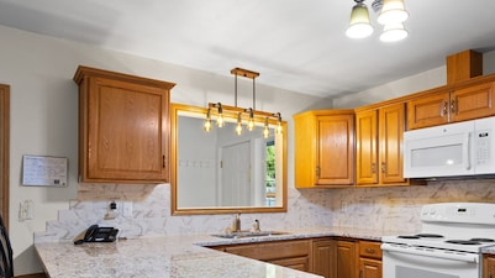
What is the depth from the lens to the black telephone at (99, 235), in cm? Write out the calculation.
Opposite edges: (74, 240), (117, 237)
Physical size across the line of sight ≈ 32.3 cm
Size in pixels = √((117 − 74)² + (240 − 237)²) = 43 px
Focal length ≈ 390 px
Depth = focal length × physical size / size in pixels = 390 × 32.3 / 43 = 293.0 cm
